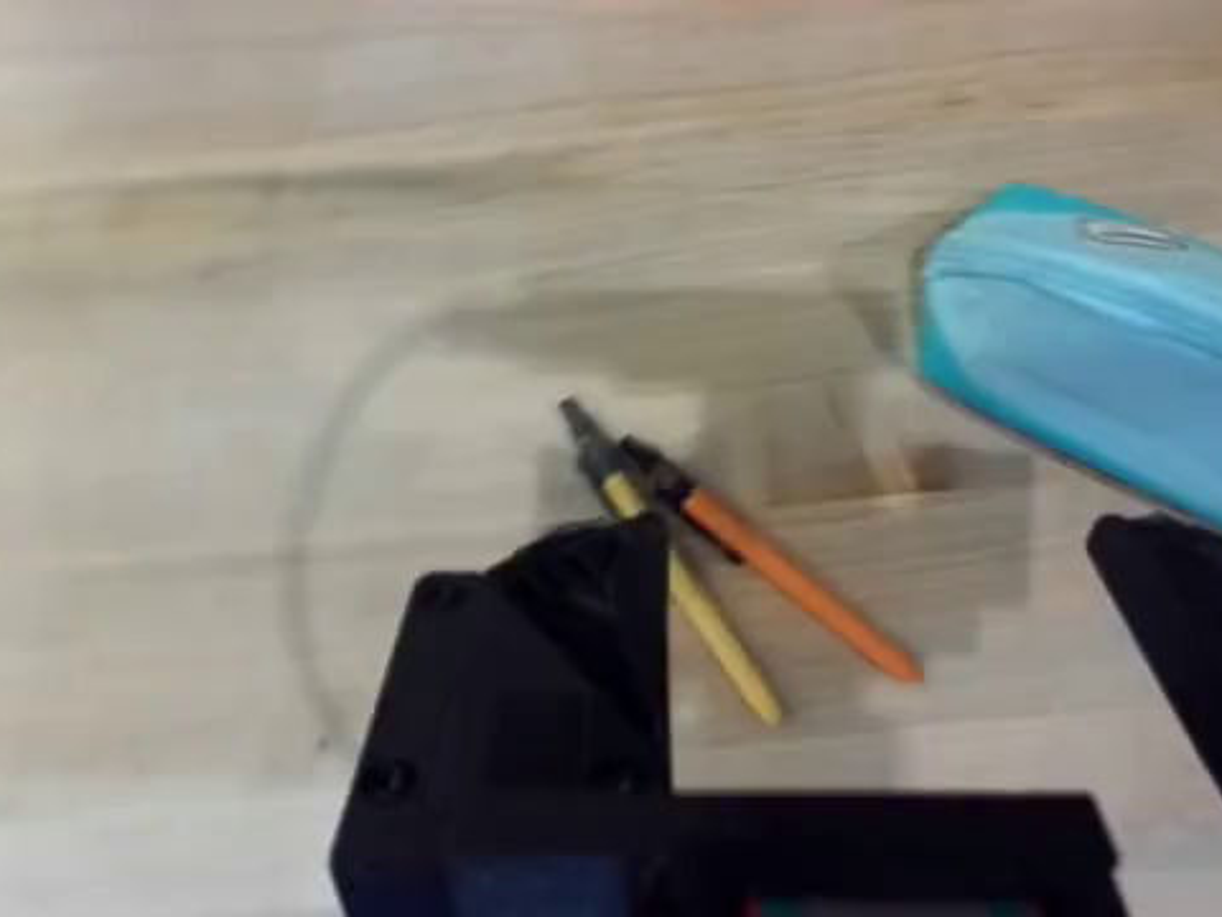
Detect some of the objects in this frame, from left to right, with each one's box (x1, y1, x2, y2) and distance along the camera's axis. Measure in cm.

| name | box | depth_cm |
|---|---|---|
| yellow pen | [560, 397, 784, 726] | 34.5 |
| orange pen | [619, 436, 924, 683] | 34.4 |

